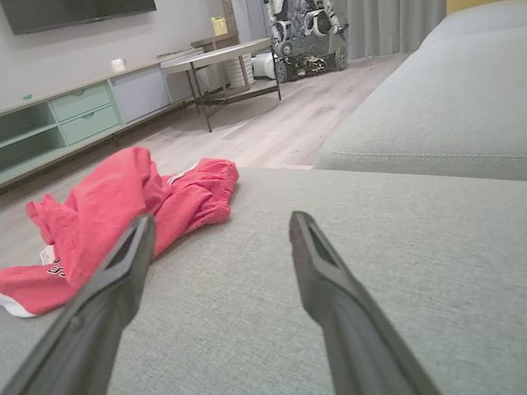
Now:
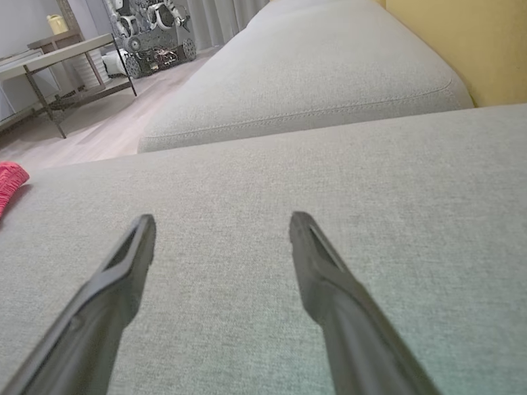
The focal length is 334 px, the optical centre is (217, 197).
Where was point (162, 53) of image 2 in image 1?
[311, 59]
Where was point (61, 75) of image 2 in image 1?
[213, 73]
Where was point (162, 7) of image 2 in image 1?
[321, 13]
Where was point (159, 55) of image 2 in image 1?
[308, 61]
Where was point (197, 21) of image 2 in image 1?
[354, 30]
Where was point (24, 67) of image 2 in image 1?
[190, 64]
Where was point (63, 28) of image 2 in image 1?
[224, 30]
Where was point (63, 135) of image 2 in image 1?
[209, 129]
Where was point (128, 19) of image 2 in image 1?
[283, 24]
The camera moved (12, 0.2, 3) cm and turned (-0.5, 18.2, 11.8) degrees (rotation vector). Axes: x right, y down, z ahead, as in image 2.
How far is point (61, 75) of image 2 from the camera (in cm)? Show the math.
Match in image 1: (213, 73)
Lens distortion: small
Corrected for the turn = (213, 73) rotated by (0.5, -18.2, -11.8) degrees = (75, 76)
Disparity in x = 75 − 61 = 14 px
Pixels from centre = 75 − 217 = -142 px
Depth = (focal length × move right − pixels from centre × move ahead) / disparity = (334 × 12 − (-142) × 3) / 14 = (4008 − (-426)) / 14 = 4434 / 14 = 316.7 cm
